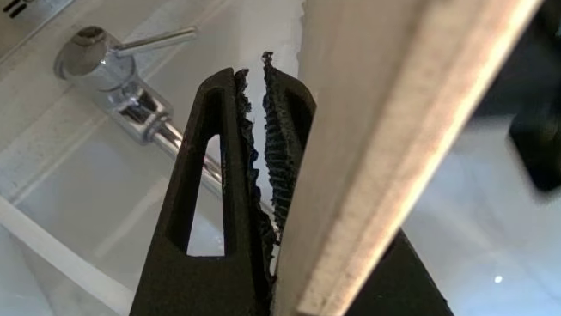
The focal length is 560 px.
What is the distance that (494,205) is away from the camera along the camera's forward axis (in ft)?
2.001

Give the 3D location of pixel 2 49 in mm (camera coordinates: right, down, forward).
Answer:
(-243, -94, 452)

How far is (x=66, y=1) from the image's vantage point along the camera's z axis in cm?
47.4

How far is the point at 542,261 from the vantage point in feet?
1.956

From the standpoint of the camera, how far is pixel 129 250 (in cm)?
52.6

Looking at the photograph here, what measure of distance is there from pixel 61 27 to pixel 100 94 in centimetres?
7.2

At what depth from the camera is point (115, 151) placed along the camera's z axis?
1.805 feet

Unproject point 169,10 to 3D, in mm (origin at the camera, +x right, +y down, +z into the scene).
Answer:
(-124, -163, 595)

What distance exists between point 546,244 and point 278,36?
0.344 m

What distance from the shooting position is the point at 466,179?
614mm

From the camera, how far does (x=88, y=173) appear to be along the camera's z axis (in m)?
0.539

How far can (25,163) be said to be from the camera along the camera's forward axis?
0.527 m

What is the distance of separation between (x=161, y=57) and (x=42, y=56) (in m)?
0.141

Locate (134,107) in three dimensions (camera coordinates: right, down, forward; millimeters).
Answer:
(-135, -46, 495)

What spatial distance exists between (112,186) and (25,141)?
0.099 m

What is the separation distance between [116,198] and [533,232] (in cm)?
42.0

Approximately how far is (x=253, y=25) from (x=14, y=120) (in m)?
0.276

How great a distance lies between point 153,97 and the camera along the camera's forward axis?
0.508m
